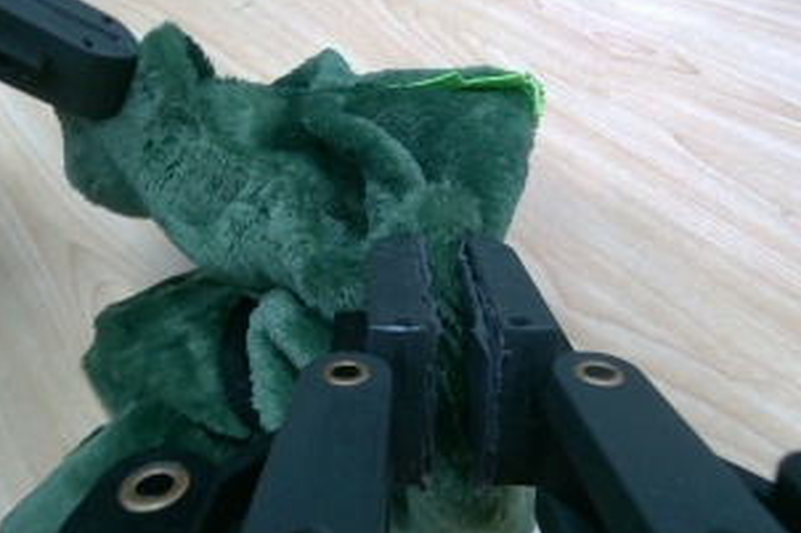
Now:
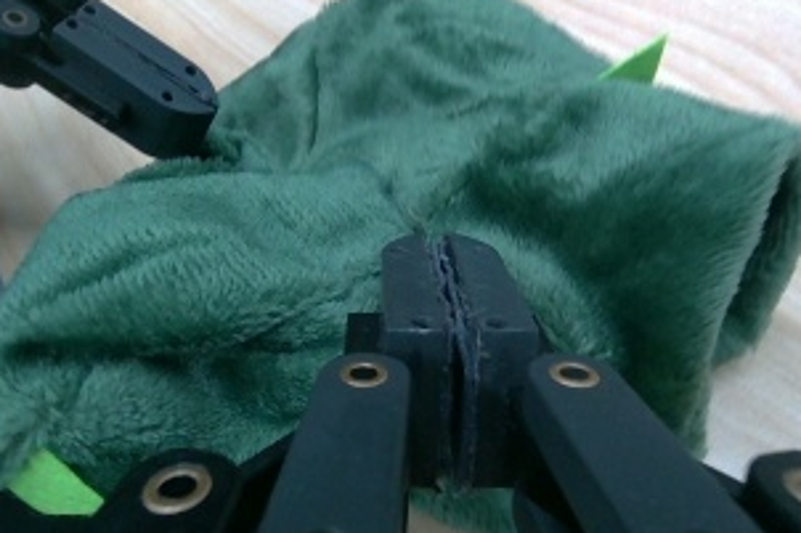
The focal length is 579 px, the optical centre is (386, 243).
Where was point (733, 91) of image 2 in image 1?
hidden
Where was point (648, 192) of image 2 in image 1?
hidden
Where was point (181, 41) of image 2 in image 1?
[8, 174]
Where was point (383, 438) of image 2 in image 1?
on the gripper
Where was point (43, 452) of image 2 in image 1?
out of view
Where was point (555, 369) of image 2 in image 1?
on the gripper
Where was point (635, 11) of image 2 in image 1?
hidden
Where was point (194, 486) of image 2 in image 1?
on the gripper
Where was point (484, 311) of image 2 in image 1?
on the gripper
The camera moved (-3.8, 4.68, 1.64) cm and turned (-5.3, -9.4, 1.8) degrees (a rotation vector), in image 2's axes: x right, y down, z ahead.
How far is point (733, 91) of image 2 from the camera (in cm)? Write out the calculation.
In image 1: hidden, so can't triangulate
Estimated depth: about 19.6 cm
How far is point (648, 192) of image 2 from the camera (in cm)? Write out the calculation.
In image 1: hidden, so can't triangulate
Estimated depth: about 9.2 cm
